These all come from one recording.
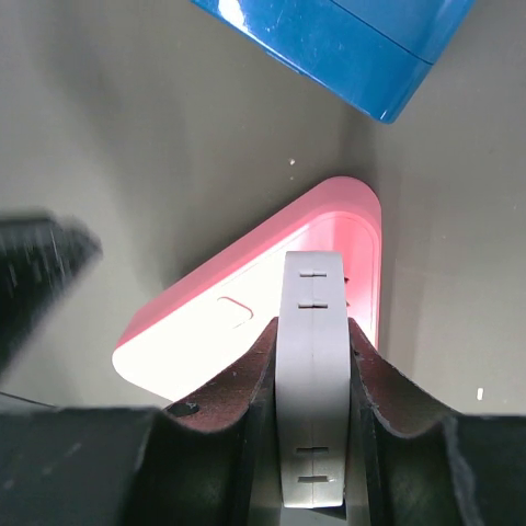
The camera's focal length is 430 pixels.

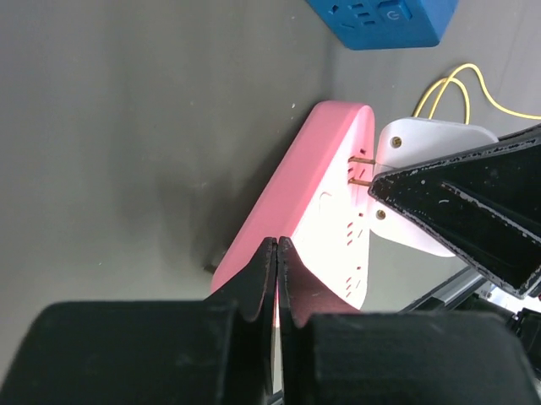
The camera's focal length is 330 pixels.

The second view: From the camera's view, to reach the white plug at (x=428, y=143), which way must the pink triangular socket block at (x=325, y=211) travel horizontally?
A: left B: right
B
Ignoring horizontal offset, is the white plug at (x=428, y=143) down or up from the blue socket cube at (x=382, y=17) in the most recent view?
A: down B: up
A
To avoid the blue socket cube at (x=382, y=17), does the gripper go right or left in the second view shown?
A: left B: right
A
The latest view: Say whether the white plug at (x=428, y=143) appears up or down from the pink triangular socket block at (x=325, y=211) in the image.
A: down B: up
B
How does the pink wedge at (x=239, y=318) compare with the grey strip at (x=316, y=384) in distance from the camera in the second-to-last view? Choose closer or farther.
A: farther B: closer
A
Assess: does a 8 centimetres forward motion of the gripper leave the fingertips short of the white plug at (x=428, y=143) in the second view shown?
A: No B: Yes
A
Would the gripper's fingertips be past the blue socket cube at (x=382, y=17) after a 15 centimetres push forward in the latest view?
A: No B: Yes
B
